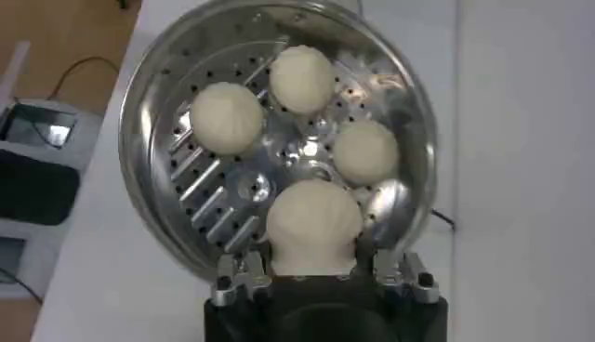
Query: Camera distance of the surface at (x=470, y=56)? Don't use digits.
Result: Fifty-eight centimetres.
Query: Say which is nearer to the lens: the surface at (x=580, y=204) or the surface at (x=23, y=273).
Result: The surface at (x=580, y=204).
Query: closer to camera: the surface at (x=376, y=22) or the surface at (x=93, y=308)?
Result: The surface at (x=93, y=308).
